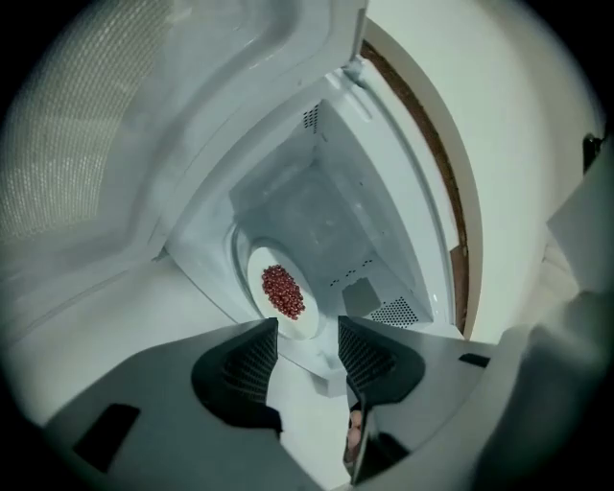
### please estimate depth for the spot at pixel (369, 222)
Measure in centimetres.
About 27.5 centimetres

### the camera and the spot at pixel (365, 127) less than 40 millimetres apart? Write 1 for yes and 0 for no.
0

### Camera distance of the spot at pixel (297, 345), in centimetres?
About 19.4 centimetres

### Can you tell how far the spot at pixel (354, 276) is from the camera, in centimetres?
About 33.6 centimetres

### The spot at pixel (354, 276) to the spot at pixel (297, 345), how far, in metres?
About 0.206 metres

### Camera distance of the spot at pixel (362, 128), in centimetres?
About 7.8 centimetres

